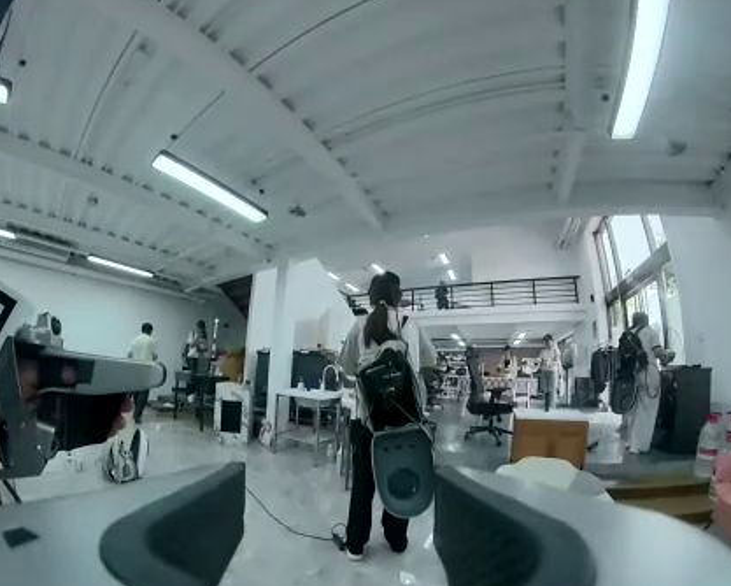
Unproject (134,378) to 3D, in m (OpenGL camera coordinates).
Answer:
(-0.197, -0.067, -0.168)

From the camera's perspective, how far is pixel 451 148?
2.177 meters

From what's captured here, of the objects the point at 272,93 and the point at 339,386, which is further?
the point at 339,386

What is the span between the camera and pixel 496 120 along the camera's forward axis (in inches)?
72.15

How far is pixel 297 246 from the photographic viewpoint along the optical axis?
3.759m

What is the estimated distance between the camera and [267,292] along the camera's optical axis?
440.3cm

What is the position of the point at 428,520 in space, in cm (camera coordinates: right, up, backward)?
(51.0, -162.3, -150.3)

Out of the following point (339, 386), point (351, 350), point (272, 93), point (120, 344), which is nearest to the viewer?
point (351, 350)

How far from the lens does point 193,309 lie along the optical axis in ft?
17.688

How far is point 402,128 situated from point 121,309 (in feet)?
19.164

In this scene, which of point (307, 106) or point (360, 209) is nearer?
point (307, 106)

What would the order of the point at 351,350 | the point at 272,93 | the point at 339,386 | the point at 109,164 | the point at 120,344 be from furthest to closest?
the point at 120,344, the point at 339,386, the point at 109,164, the point at 272,93, the point at 351,350

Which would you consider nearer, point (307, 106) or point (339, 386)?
point (307, 106)

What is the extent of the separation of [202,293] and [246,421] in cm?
359.4

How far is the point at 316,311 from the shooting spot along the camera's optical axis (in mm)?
4785

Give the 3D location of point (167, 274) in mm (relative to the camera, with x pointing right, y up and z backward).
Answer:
(-4045, 500, -4624)

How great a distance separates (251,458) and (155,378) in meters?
3.130

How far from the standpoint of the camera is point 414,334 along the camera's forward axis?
4.675 feet

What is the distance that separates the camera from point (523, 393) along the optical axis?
357.8cm

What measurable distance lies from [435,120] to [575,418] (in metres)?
2.528

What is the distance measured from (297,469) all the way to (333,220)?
2966mm

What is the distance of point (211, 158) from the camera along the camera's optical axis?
2.166 metres

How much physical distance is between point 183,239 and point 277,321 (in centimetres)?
204.8
